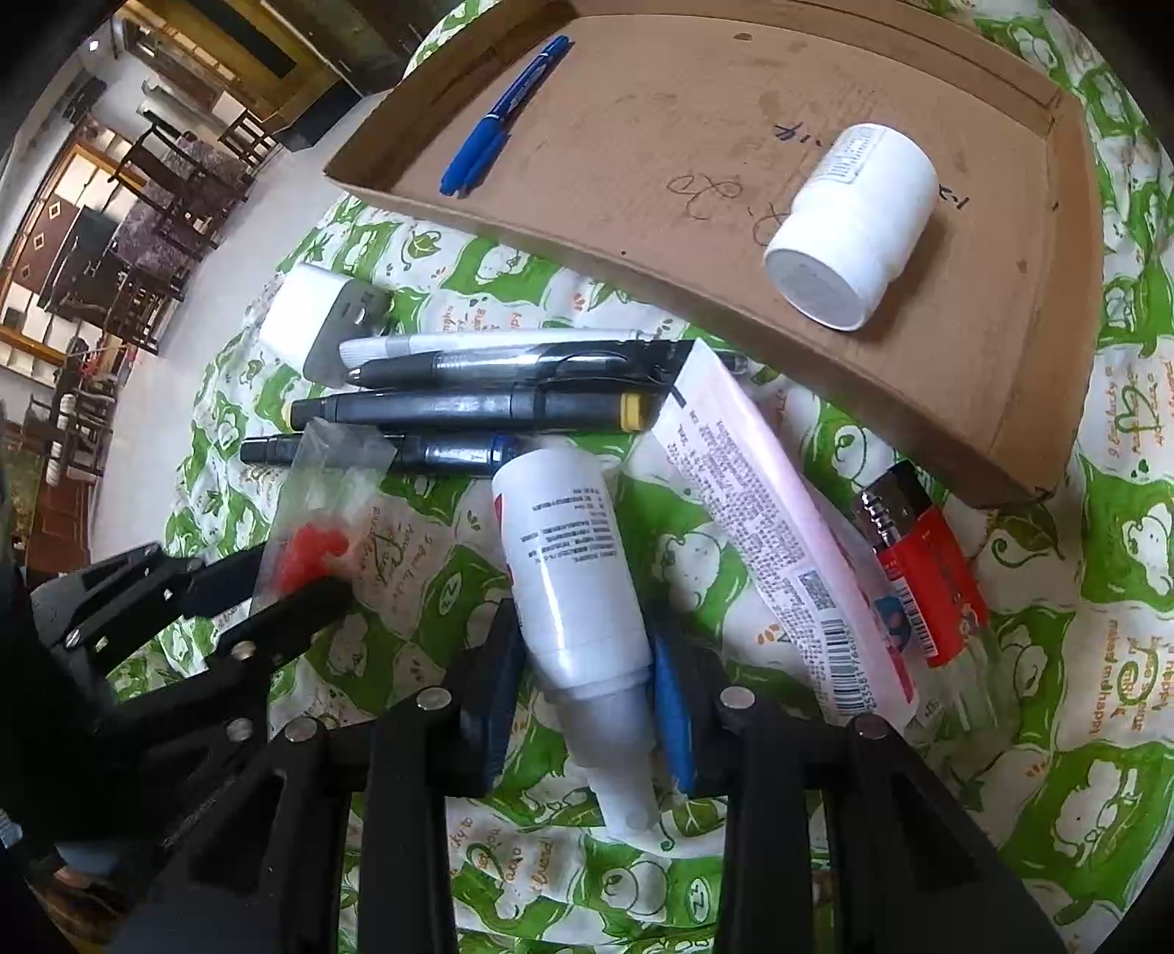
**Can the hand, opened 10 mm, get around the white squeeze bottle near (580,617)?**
no

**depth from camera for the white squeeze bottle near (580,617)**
96 mm

